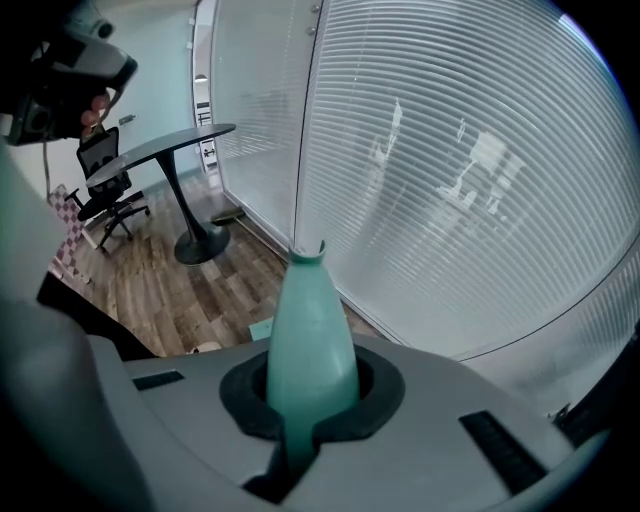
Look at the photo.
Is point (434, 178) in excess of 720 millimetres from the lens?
no
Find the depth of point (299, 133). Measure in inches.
18.9 inches
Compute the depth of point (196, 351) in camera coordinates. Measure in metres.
0.489 metres
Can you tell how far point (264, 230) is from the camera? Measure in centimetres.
109.5 centimetres
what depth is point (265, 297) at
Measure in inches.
30.7 inches
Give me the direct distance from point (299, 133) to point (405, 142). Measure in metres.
0.385 metres
